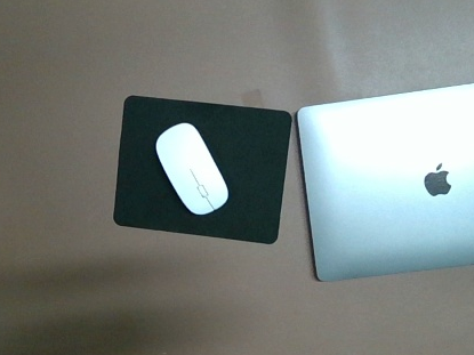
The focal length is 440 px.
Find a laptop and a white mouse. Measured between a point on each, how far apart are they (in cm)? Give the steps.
Laptop: at (439, 178), depth ≈ 51.5 cm
White mouse: at (182, 152), depth ≈ 51.9 cm
Offset across the image ≈ 30.2 cm
Depth offset = 51.9 − 51.5 = 0.4 cm
Distance = √(offset across the image² + depth offset²) = √(30.2² + 0.4²) = 30.2 cm
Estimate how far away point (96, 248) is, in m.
0.56
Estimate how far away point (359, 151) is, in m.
0.52
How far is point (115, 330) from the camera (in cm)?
56.3
